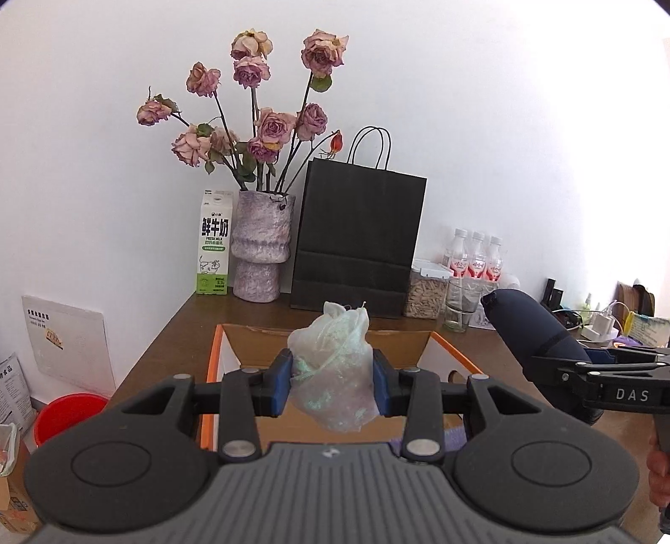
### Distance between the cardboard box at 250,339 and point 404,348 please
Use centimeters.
23.8 centimeters

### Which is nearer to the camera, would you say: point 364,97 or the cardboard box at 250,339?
the cardboard box at 250,339

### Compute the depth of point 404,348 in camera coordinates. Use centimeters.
48.1 centimeters

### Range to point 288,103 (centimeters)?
68.4 centimeters

